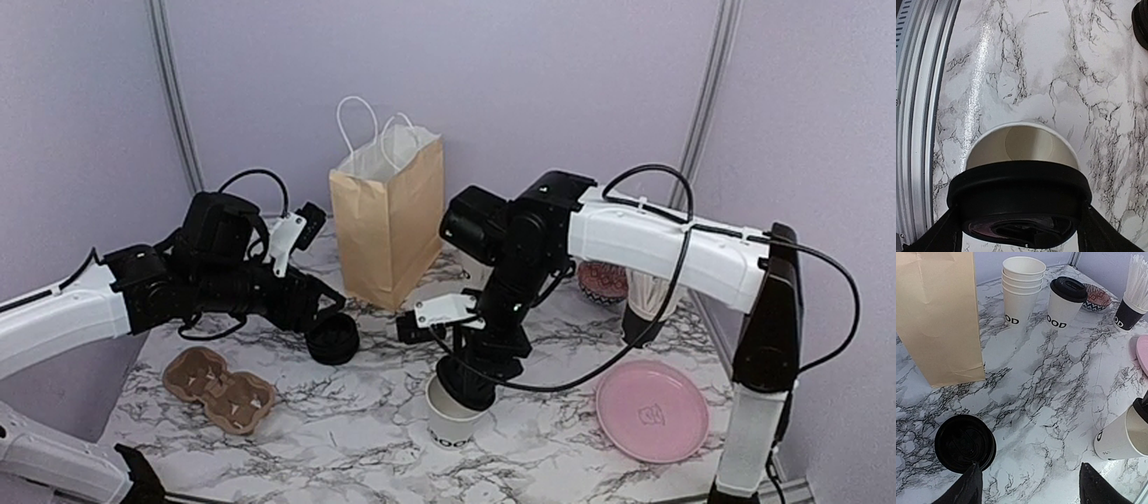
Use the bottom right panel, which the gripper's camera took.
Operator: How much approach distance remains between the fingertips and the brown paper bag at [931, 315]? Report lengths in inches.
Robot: ~5.1 inches
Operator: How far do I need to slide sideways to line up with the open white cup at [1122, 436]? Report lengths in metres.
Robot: 0.132 metres right
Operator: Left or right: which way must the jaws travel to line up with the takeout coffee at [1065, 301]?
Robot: right
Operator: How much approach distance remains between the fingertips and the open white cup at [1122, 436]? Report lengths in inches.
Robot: ~4.1 inches
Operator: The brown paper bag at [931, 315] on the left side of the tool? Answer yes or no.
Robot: yes
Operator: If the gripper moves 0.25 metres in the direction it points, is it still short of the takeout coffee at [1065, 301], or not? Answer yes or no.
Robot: yes
